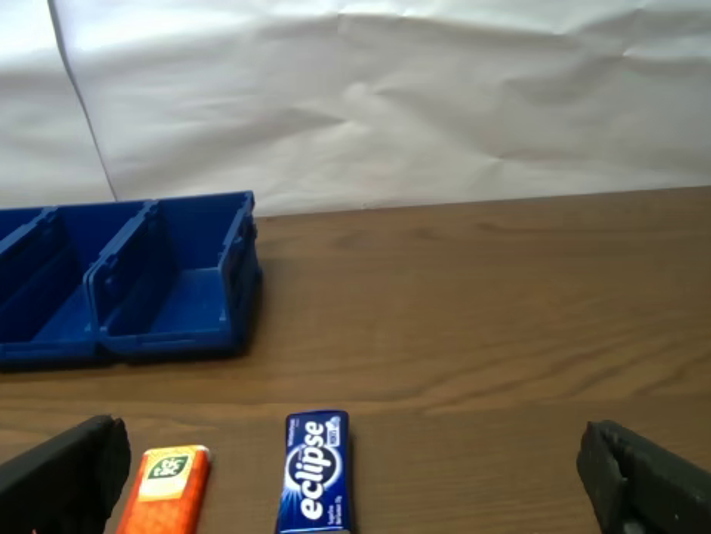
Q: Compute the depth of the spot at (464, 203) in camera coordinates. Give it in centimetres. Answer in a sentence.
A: Relative to the camera, the spot at (464, 203) sits at a depth of 62.5 centimetres.
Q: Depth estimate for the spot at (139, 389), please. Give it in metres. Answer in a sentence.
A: The spot at (139, 389) appears at a camera distance of 0.360 metres.
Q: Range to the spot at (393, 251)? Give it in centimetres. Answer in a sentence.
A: The spot at (393, 251) has a depth from the camera of 52.3 centimetres.
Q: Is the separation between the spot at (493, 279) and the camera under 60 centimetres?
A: Yep.
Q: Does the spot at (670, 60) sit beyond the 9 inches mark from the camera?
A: Yep.
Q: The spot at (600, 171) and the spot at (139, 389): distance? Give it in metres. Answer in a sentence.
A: The distance from the spot at (600, 171) to the spot at (139, 389) is 0.574 metres.
